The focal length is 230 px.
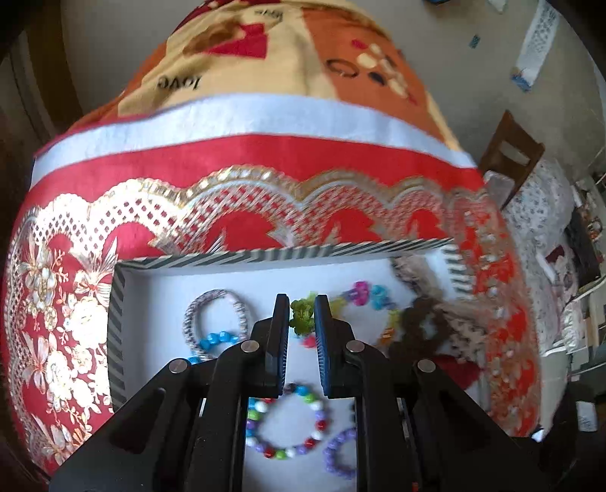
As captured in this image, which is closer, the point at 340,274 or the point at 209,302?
the point at 209,302

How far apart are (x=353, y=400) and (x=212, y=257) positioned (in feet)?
0.547

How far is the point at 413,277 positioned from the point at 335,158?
14.1 centimetres

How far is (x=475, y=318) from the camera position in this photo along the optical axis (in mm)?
165

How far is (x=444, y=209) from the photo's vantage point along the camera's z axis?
0.885 feet

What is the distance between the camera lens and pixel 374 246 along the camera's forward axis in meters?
0.202

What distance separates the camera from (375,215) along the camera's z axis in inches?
9.54

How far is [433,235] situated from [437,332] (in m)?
0.132

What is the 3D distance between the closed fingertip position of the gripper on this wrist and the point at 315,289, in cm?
7.5

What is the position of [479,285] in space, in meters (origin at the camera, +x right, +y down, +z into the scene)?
(0.249, 0.051, 0.252)

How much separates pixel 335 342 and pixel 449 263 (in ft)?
0.689

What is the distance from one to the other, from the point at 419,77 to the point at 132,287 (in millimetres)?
742

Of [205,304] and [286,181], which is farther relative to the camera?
[286,181]

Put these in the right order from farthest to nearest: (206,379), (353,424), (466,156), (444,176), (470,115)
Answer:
(470,115)
(466,156)
(444,176)
(353,424)
(206,379)

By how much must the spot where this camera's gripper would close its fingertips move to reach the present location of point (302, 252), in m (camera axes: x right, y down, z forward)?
(0.002, -0.031, 0.058)

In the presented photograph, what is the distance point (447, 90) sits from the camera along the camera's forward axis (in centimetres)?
47.8

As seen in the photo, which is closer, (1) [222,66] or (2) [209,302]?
(2) [209,302]

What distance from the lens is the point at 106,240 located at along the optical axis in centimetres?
16.5

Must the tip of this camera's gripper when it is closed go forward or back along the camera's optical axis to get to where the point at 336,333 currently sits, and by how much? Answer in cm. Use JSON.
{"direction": "back", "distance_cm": 4.1}

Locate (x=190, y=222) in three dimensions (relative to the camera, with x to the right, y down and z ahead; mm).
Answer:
(-95, -22, 185)

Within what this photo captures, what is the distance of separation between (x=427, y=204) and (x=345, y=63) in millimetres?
243

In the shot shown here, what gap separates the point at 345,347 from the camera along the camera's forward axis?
0.079m

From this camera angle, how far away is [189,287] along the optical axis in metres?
0.181

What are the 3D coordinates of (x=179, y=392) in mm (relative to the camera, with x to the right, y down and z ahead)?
(-37, 44, 55)

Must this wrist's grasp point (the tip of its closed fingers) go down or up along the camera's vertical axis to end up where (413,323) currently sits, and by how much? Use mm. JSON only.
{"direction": "down", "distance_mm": 34}

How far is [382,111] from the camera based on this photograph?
0.243 meters

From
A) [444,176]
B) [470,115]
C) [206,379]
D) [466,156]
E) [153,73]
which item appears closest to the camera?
[206,379]
